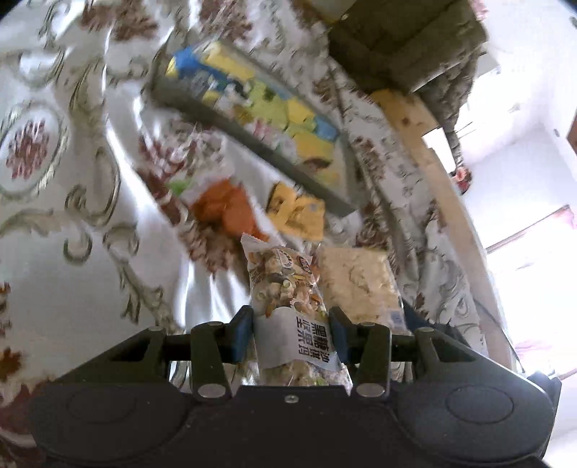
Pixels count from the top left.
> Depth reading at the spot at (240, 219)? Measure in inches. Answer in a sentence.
I'd estimate 9.9 inches.
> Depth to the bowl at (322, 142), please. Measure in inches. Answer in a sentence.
The camera can't see the bowl from here.
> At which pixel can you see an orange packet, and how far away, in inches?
(224, 209), 9.7 inches
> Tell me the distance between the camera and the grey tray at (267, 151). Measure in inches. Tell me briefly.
Maybe 12.8 inches.
